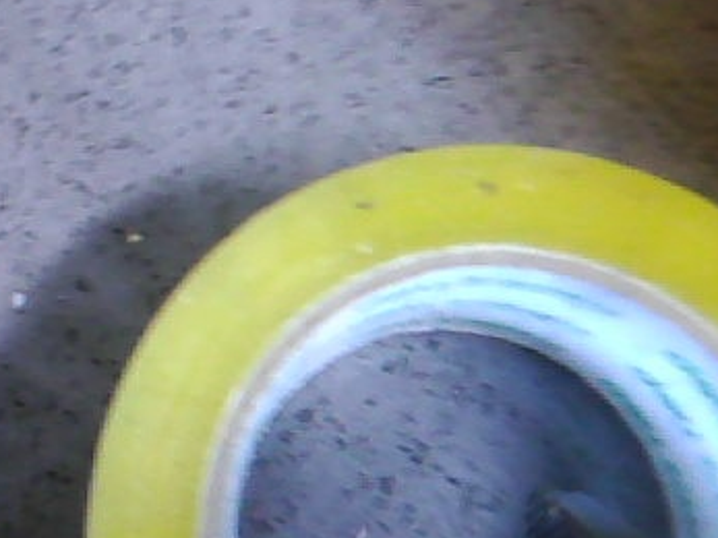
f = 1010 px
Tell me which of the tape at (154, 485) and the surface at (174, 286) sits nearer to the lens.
tape at (154, 485)

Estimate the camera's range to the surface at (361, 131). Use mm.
204

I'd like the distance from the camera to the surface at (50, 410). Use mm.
189

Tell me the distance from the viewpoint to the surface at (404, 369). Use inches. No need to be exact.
7

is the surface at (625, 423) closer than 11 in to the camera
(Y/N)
Y.

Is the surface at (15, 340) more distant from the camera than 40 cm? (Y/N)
N.

